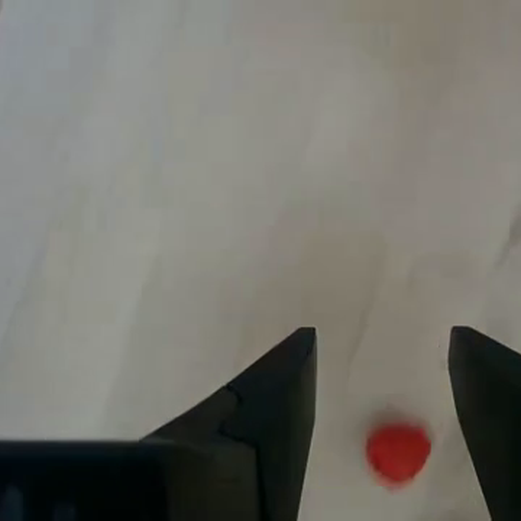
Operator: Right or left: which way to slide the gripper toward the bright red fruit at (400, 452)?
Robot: right
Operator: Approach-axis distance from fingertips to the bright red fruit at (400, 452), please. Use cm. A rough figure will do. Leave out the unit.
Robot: 7
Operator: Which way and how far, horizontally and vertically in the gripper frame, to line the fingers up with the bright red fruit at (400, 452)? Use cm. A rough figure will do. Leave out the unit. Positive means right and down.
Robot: 2, 9
